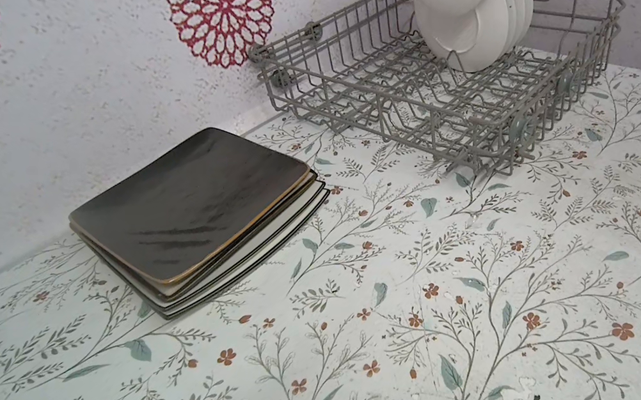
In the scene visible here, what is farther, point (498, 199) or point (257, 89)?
point (257, 89)

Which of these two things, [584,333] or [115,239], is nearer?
[584,333]

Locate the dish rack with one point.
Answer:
[349,80]

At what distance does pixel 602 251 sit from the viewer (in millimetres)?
386

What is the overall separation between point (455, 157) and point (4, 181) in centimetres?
56.2

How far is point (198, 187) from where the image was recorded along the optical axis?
53.3 cm

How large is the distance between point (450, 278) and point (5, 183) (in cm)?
55.5

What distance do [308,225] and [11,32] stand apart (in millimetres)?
393

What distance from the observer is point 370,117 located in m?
0.676

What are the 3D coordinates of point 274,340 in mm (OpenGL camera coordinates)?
(-40, -122, -410)

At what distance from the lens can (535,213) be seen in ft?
1.465

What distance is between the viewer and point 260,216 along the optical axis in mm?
473

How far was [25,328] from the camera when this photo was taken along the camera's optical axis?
50.5 centimetres

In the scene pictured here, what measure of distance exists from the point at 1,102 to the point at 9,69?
1.48 inches

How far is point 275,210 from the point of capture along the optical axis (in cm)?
48.5

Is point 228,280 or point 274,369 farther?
point 228,280

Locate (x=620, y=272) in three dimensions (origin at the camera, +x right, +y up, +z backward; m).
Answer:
(0.285, -0.065, -0.364)

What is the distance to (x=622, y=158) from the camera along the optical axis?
478mm
